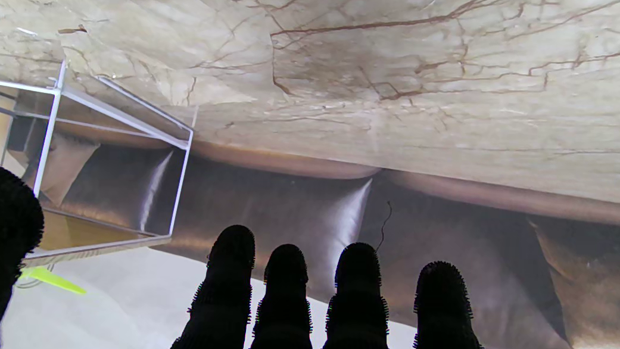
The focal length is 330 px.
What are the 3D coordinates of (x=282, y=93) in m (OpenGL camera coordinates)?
(-0.022, 0.062, -0.254)

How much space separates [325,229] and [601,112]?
14.33 inches

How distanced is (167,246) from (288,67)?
479mm

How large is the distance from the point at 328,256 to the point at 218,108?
279 millimetres

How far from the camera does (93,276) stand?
58.3cm

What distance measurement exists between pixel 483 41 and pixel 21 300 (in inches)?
35.28

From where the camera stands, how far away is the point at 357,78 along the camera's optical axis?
0.680 feet

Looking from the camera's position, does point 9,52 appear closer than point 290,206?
Yes

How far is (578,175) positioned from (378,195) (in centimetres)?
23.2

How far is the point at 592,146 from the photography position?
0.823 ft

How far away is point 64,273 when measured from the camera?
605 mm

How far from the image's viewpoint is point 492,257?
44.8 cm

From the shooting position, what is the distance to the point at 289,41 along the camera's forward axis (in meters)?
0.177

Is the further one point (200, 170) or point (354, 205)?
point (200, 170)

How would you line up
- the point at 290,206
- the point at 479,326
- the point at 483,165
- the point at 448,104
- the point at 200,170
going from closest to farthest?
the point at 448,104 < the point at 483,165 < the point at 479,326 < the point at 290,206 < the point at 200,170

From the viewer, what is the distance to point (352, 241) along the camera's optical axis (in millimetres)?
493

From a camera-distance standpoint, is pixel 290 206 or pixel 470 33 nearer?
pixel 470 33

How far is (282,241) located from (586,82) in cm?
42.2

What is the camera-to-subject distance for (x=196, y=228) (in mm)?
562

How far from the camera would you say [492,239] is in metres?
0.454

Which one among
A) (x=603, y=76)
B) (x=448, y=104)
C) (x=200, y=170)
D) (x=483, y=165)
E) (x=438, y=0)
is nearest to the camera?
(x=438, y=0)

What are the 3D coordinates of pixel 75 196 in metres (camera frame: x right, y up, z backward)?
(-0.508, -0.048, -0.660)

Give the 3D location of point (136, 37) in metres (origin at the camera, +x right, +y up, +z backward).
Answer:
(-0.107, 0.084, -0.197)
